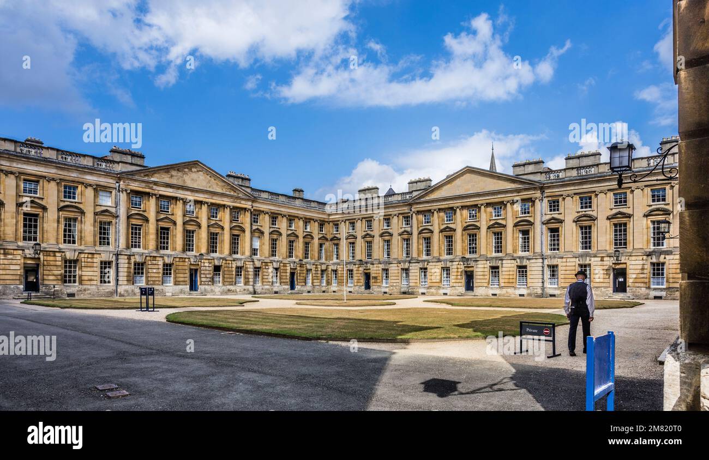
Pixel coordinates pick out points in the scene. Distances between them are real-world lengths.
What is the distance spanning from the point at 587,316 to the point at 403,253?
151ft

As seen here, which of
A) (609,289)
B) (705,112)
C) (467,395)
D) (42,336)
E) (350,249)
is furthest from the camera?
(350,249)

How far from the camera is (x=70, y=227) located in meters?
39.7

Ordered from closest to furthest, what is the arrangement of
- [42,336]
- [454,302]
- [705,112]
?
[705,112] → [42,336] → [454,302]

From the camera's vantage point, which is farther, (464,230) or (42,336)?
(464,230)

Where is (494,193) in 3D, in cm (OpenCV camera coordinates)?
(1550, -400, 4916)

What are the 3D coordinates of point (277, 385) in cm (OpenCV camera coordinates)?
(-131, 264, 756)

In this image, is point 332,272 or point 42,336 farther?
point 332,272

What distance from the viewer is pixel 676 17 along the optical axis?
6.07 metres

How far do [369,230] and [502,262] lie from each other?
1864 centimetres

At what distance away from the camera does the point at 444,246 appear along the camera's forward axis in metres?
53.2

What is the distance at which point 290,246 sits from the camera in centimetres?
5956

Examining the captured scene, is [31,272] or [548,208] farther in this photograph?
[548,208]

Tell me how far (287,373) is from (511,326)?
33.7ft

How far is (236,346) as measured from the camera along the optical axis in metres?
11.7

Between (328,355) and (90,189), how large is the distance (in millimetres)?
39035

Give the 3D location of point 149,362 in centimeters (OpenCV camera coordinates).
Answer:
(-439, 284, 955)

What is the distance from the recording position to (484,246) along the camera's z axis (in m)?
49.7

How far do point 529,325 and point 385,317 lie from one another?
372 inches

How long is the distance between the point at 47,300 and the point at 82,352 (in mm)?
28098

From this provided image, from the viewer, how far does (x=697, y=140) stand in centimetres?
532

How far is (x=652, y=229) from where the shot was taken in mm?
39562

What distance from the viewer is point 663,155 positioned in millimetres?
9141
